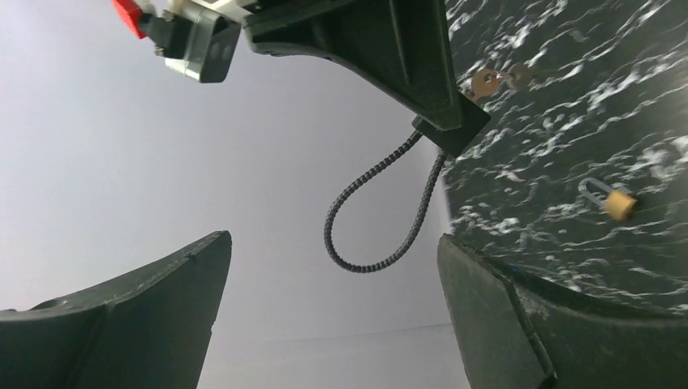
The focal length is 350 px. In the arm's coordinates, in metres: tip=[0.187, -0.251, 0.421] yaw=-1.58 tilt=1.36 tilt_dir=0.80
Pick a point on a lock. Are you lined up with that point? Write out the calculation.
Lock: pixel (617, 204)
Going straight down, the gripper lands: right of the picture
Error right in the picture ≈ -0.163 m
Error up in the picture ≈ -0.026 m
Picture right, in the arm's axes = (cos(yaw), sin(yaw)) = (cos(-1.58), sin(-1.58)) = (-0.009, -1.000)
Picture up, in the arm's axes = (-sin(yaw), cos(yaw)) = (1.000, -0.009)
Move = error right * picture right + error up * picture up = -0.163 * (-0.009, -1.000) + (-0.026) * (1.000, -0.009) = (-0.025, 0.163) m
New position = tip + move = (0.187, -0.251) + (-0.025, 0.163) = (0.162, -0.088) m
Distance to move = sqrt((-0.025)^2 + 0.163^2) = 0.165 m
Lined up (within 0.02 m)? 0.165 >= 0.02, so no
